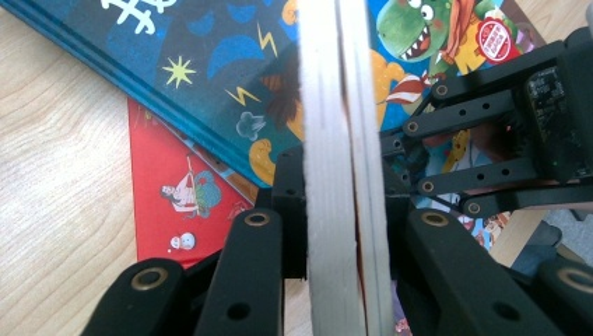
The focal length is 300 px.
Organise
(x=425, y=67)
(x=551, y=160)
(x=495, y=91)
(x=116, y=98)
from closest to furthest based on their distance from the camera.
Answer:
(x=551, y=160), (x=495, y=91), (x=116, y=98), (x=425, y=67)

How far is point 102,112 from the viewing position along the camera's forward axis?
17.8 cm

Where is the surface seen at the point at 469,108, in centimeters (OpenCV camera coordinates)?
(8.8, -3.0, 15.3)

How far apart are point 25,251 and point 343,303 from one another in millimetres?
184

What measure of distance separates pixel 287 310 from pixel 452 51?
0.216 m

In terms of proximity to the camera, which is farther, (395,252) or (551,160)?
(551,160)

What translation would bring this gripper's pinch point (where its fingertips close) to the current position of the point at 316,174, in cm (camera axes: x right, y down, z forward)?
(-0.5, 0.0, -3.8)

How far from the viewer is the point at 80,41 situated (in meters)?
0.151

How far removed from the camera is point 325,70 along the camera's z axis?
0.249ft

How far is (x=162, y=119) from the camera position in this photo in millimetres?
162

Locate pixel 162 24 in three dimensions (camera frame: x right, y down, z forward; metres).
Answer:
(-0.072, -0.077, 0.162)

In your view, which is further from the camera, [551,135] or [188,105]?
[188,105]

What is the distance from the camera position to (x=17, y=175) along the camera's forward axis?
164mm

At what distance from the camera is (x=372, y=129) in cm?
7.6

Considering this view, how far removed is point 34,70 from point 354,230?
200 mm

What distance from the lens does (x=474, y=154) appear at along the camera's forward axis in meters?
0.219

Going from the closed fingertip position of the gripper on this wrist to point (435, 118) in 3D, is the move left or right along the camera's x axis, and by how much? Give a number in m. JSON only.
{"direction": "right", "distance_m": 0.064}

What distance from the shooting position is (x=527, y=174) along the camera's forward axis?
0.447ft

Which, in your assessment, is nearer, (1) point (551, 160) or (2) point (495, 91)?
(1) point (551, 160)

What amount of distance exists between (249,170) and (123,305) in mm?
122

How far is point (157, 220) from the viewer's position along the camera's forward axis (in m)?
0.173

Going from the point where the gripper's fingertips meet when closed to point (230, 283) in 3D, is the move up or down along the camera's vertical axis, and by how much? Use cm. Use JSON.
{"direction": "down", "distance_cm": 1.9}

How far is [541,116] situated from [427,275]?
0.365 feet

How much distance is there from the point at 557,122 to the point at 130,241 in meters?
0.223

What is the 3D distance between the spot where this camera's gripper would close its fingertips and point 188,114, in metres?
0.092

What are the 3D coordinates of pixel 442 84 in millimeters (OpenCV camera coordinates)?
(80, -46, 166)

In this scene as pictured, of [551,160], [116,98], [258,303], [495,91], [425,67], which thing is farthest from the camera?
[425,67]
